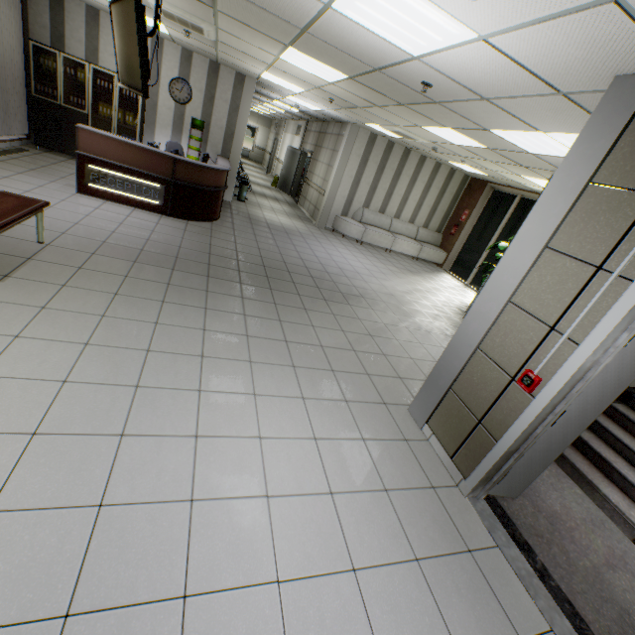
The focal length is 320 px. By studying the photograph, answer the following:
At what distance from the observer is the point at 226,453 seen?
2.41 m

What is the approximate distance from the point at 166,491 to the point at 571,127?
5.12 metres

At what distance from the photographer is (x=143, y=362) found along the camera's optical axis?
292 cm

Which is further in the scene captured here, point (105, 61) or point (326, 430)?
point (105, 61)

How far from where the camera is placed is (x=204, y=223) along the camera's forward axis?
716cm

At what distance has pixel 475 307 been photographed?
3.01m

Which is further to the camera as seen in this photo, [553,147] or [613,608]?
[553,147]

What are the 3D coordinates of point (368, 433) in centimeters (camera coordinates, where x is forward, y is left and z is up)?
(311, -50, -113)

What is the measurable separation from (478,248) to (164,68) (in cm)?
1067

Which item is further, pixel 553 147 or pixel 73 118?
pixel 73 118

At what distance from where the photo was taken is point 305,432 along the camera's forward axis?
285cm

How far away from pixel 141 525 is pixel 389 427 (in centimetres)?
229

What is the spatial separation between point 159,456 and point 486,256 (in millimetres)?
11260

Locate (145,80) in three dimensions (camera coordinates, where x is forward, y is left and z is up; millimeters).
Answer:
(3361, 1822, 2505)

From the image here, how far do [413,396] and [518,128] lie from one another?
12.4 feet

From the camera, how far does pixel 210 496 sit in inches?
82.7

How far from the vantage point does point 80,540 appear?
1.69 metres

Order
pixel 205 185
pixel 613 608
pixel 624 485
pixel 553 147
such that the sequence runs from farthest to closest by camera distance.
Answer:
pixel 205 185
pixel 553 147
pixel 624 485
pixel 613 608

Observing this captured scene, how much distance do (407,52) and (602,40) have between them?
70.0 inches

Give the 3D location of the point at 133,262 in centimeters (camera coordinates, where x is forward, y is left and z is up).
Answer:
(450, 261, 78)

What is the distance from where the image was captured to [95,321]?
10.4 feet

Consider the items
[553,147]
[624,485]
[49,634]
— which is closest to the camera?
[49,634]

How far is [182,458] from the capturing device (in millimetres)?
2256
